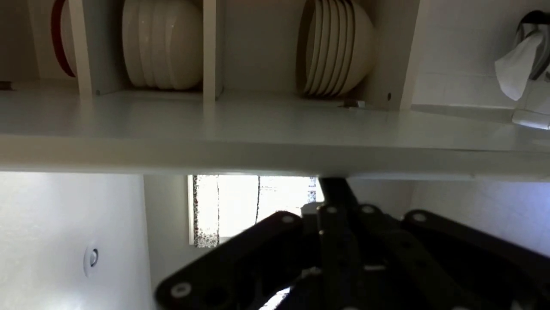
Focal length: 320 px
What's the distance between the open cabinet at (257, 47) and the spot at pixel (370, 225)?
26.7 inches
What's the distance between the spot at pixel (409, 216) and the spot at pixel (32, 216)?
63.7 inches
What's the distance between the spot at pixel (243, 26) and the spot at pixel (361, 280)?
28.1 inches
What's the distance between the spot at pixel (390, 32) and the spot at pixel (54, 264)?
67.2 inches
